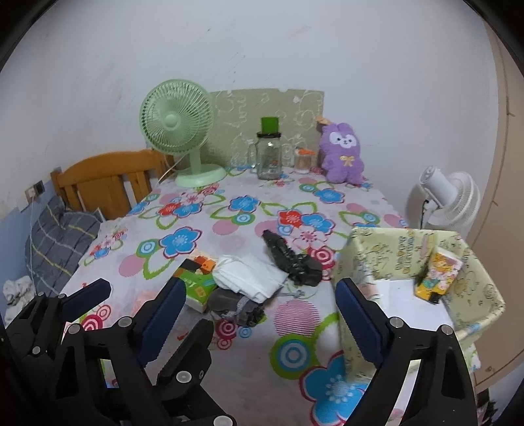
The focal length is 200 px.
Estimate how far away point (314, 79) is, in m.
0.526
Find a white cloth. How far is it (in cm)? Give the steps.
Pixel: (246, 275)
Endpoints: (217, 262), (277, 290)
Size in pixels = sqrt((277 - 217)^2 + (290 - 262)^2) = 66 px
Actual size ≈ 7.6 cm
Distance = focal length * actual size / size in pixels = 200 * 7.6 / 66 = 23.0 cm
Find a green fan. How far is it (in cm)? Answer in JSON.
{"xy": [177, 116], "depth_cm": 41.9}
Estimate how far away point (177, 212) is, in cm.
45.2
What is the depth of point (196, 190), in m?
0.555
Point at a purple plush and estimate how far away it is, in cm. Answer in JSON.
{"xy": [343, 164], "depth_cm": 54.3}
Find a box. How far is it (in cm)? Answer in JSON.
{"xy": [393, 253], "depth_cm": 21.8}
